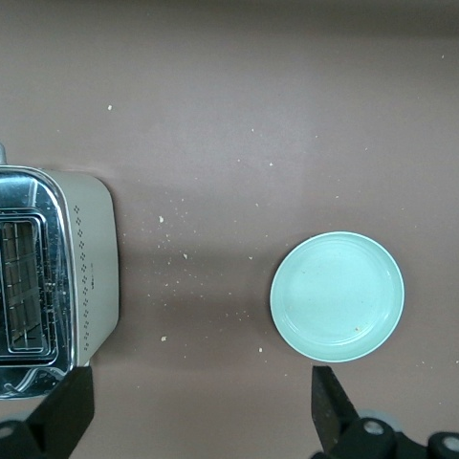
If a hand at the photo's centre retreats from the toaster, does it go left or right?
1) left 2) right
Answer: 2)
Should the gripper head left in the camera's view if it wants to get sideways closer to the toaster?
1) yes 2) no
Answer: 1)
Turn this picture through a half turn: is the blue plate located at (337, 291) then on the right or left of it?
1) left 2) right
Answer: 1)
